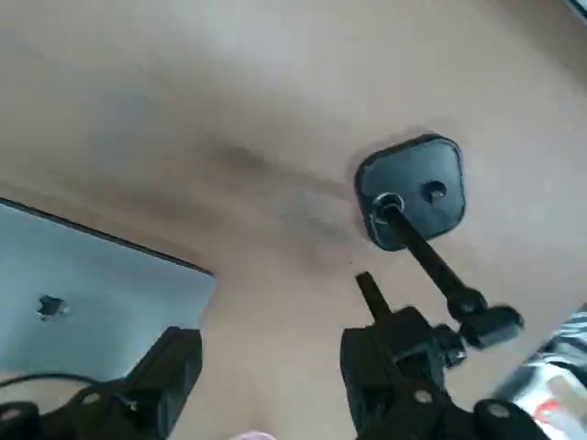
### Between pixel column 294, row 382 and pixel column 124, row 258, which is at greater depth? Return JSON.
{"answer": "pixel column 294, row 382"}

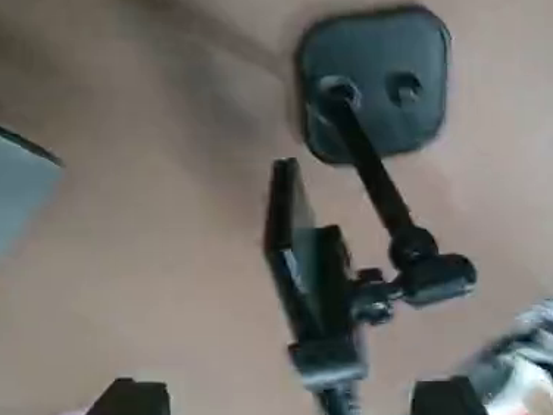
### Between pixel column 216, row 402 and pixel column 37, row 30, which is at greater depth? Return JSON.
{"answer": "pixel column 216, row 402"}

